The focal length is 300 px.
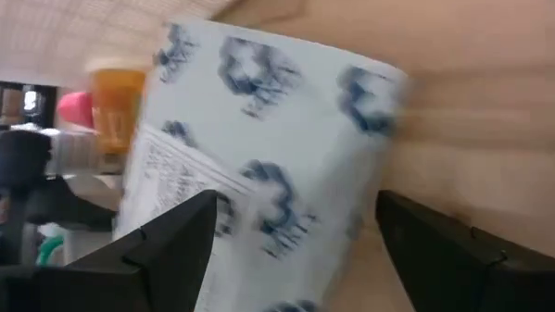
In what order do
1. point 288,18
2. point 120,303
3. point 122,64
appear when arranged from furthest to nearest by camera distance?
1. point 122,64
2. point 288,18
3. point 120,303

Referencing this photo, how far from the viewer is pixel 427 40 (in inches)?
3.85

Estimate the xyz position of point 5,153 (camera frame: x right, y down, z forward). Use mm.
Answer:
(-160, -2, 175)

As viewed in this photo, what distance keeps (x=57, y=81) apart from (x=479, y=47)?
291 mm

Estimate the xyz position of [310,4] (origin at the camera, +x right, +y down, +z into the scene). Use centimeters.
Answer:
(1.5, -6.8, 13.4)

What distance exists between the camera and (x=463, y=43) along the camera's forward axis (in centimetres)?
9.0

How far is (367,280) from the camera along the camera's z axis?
10.8cm

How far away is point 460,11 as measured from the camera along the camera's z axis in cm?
9.1

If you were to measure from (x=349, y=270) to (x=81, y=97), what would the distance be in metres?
0.276

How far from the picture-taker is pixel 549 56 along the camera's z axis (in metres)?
0.077

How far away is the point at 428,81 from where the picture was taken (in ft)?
0.318

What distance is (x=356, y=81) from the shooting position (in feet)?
0.307

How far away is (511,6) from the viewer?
8.3cm

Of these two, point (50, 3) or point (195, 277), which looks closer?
point (195, 277)

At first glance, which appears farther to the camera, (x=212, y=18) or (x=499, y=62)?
(x=212, y=18)

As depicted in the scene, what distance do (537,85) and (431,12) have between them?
39 millimetres

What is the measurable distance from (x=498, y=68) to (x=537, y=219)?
4.2 cm

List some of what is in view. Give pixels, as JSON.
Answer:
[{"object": "packet", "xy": [258, 147]}]
